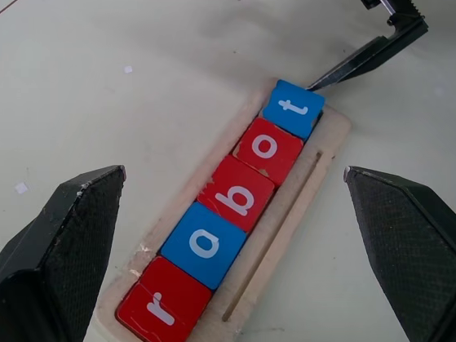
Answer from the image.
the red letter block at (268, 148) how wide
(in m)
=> 0.031 m
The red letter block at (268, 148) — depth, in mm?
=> 175 mm
